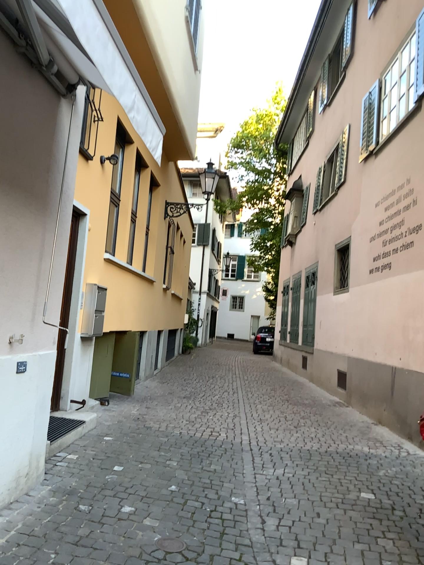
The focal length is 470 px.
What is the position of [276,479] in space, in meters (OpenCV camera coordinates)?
(0.58, 1.81, 4.20)

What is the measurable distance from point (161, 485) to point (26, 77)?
312cm

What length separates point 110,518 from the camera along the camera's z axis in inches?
121

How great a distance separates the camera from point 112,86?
2295 millimetres

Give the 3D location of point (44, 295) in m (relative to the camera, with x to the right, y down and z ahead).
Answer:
(-1.20, 0.14, 3.38)

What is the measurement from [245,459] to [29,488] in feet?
6.93

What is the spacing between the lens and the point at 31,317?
3223 millimetres

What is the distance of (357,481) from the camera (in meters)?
4.25

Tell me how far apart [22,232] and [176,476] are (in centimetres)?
239

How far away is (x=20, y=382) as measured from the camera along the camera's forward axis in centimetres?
313

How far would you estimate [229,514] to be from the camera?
341 cm

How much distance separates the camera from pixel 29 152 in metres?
3.05

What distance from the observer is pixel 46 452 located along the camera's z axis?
3.96 meters

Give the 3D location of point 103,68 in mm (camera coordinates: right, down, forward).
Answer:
(-490, -949, 2141)

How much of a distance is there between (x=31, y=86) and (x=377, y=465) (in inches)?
177

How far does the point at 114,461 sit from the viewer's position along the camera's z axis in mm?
4109
